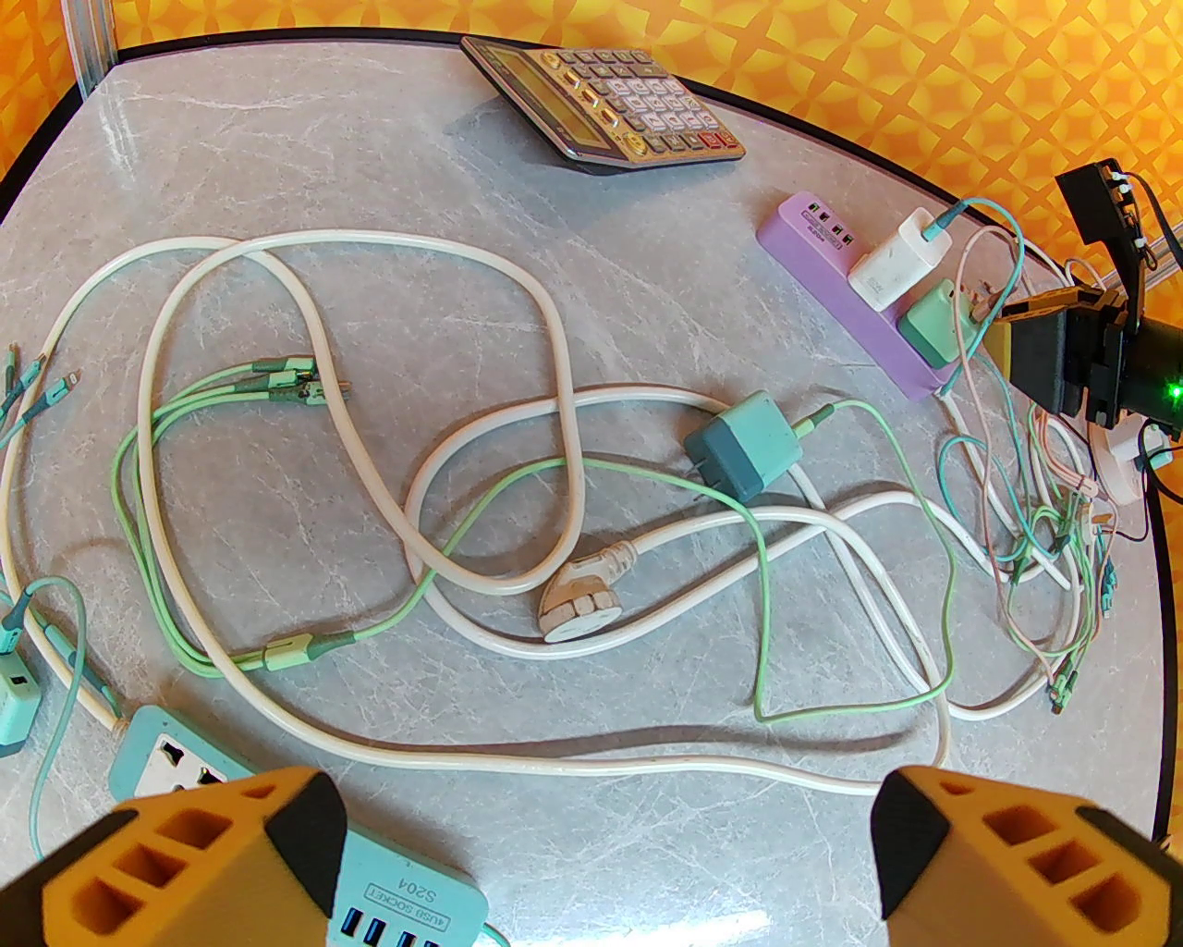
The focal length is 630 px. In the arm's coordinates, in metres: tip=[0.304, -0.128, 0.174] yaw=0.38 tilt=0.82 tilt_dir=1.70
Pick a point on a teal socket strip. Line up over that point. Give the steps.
Teal socket strip: pixel (396, 899)
Spot straight below the gripper: (455, 727)
Offset right in the image ≈ -0.028 m
Offset up in the image ≈ -0.072 m
Image right, in the arm's axes = (cos(yaw), sin(yaw)) = (cos(0.38), sin(0.38)) = (0.929, 0.371)
Image up, in the arm's axes = (-sin(yaw), cos(yaw)) = (-0.371, 0.929)
Move = offset right · image right + offset up · image up = -0.028 · (0.929, 0.371) + (-0.072) · (-0.371, 0.929) = (0.001, -0.077) m
Target = tip + move = (0.304, -0.128) + (0.001, -0.077) = (0.305, -0.205) m
Distance to move = √(0.001² + (-0.077)²) = 0.077 m
Lined up before moving (within 0.02 m)? 0.077 ≥ 0.02, so no
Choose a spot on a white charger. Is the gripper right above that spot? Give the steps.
White charger: pixel (906, 258)
Spot straight below the gripper: (455, 727)
Offset right in the image ≈ 0.226 m
Offset up in the image ≈ 0.240 m
Image right, in the arm's axes = (cos(yaw), sin(yaw)) = (cos(0.38), sin(0.38)) = (0.929, 0.371)
Image up, in the arm's axes = (-sin(yaw), cos(yaw)) = (-0.371, 0.929)
Move = offset right · image right + offset up · image up = 0.226 · (0.929, 0.371) + 0.240 · (-0.371, 0.929) = (0.121, 0.307) m
Target = tip + move = (0.304, -0.128) + (0.121, 0.307) = (0.425, 0.179) m
Distance to move = √(0.121² + 0.307²) = 0.330 m
Lined up (within 0.02 m)? 0.330 ≥ 0.02, so no
